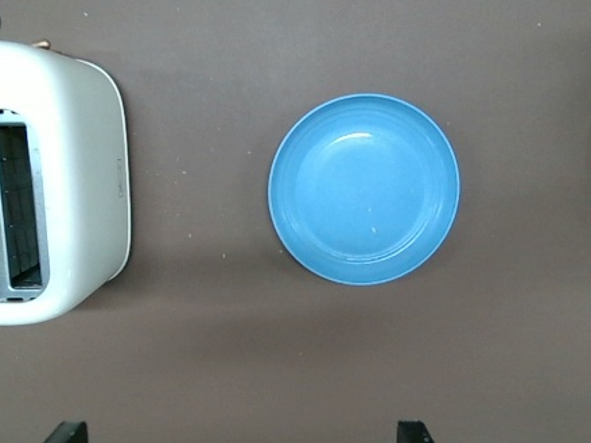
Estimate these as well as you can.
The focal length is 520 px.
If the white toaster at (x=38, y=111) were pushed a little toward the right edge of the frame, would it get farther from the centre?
no

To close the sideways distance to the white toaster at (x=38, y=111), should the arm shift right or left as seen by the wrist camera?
left

